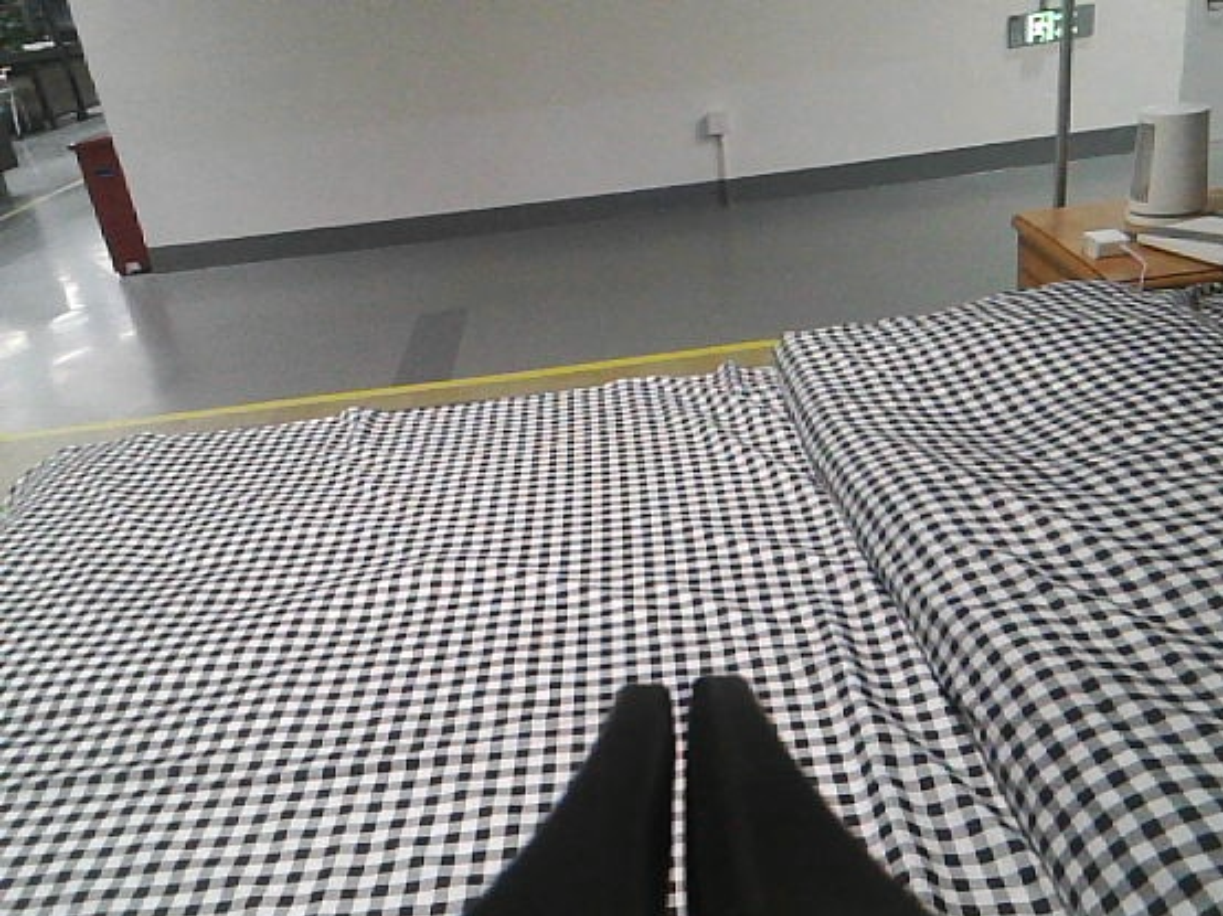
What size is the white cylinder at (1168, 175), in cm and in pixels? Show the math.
True span ≈ 17.6 cm
Opposite edges: (1167, 216), (1172, 106)
Apparent span = √((1172 - 1167)² + (216 - 106)²) = 110 px
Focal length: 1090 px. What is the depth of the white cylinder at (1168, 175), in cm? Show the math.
Depth = focal length · true span / apparent span = 1090 · 17.6 / 110 = 174.4 cm
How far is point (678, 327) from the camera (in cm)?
323.2
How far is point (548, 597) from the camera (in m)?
1.003
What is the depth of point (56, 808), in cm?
81.5
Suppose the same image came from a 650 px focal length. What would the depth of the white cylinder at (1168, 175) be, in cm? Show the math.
Depth = focal length · true span / apparent span = 650 · 17.6 / 110 = 104.0 cm
